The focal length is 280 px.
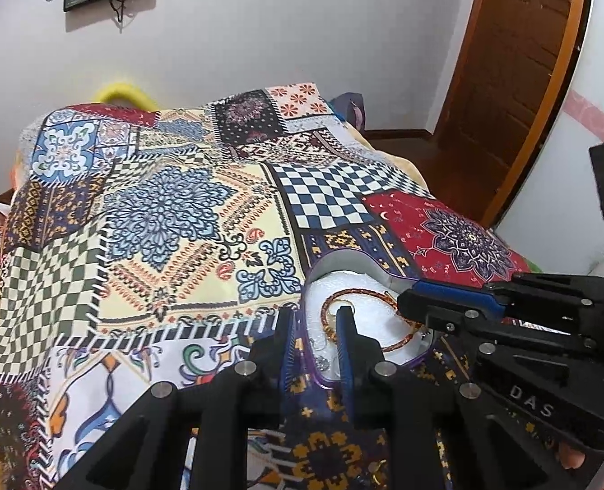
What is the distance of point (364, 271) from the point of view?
0.672 ft

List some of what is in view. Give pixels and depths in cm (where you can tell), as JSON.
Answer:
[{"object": "bedspread", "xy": [172, 225], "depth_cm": 22.7}, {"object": "gold ring", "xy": [377, 471]}, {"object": "red-orange braided bracelet", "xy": [364, 294]}, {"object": "wooden door", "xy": [515, 68], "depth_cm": 104.3}]

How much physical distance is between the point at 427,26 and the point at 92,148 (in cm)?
192.1

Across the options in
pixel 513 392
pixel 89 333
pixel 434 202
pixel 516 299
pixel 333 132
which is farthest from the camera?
pixel 333 132

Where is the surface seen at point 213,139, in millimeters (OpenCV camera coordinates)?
(-191, -225, 542)

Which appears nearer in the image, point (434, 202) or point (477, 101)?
point (434, 202)

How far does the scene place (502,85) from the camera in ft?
3.894

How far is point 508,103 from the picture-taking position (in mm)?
1193

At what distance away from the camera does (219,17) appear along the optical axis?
868mm

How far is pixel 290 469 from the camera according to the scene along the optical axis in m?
0.123

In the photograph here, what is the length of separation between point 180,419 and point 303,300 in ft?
0.418

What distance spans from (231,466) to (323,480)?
0.393ft

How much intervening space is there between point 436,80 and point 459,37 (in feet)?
1.375

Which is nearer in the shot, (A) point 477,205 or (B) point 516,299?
(B) point 516,299

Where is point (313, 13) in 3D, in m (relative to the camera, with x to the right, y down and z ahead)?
(0.039, -1.139, 1.014)

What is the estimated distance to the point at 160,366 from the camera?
15.1 centimetres

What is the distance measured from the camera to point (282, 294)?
0.211m

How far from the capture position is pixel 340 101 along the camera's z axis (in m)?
1.291
